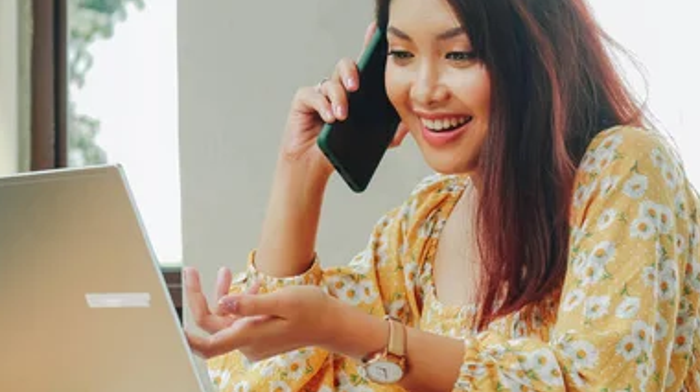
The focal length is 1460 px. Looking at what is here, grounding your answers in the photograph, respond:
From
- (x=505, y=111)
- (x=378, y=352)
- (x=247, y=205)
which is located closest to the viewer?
(x=378, y=352)

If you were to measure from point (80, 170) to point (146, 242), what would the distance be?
0.08 meters

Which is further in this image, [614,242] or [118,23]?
[118,23]

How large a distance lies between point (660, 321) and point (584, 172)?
21 centimetres

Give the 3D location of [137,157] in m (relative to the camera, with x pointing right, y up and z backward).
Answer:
(-0.47, 0.08, -3.20)

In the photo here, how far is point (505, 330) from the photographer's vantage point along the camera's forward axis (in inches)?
64.4

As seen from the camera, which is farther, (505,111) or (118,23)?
(118,23)

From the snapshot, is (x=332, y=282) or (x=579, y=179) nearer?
(x=579, y=179)

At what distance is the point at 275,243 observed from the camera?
1.85 m

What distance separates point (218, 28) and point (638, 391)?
1700 mm

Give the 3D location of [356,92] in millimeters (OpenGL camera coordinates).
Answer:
(8, 130, -1848)

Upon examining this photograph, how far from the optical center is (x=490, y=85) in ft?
5.61

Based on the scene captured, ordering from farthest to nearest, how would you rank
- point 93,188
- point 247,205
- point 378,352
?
point 247,205 > point 378,352 > point 93,188

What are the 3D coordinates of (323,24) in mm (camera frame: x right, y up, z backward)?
(-53, 342, -2918)

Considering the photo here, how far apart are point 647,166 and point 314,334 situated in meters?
0.44

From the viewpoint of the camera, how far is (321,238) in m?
2.85

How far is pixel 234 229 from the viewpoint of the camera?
2894mm

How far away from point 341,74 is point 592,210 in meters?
0.44

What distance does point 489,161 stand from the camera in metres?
1.72

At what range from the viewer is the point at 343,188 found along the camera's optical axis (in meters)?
2.88

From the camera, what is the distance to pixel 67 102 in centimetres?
321

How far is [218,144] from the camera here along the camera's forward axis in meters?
2.92

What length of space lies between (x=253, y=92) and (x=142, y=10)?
1.45ft
